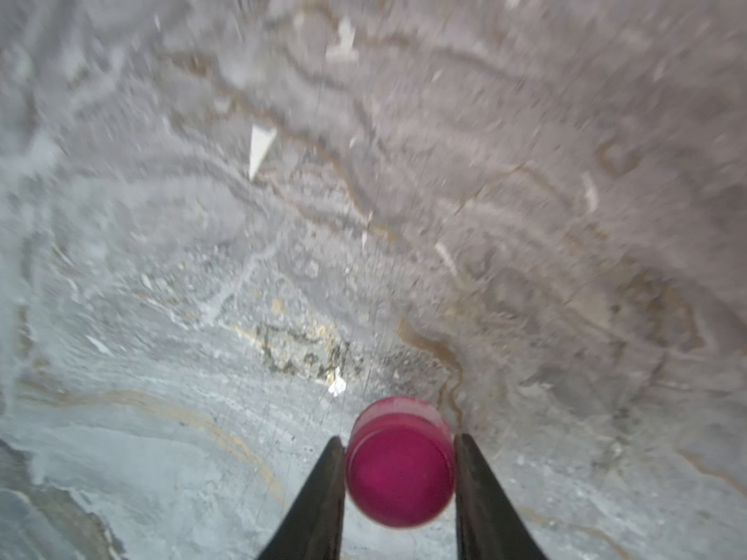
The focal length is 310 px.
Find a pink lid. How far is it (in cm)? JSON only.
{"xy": [400, 456], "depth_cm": 8.3}
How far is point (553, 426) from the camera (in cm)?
11.8
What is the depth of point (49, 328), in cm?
14.1
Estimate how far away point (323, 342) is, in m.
0.126
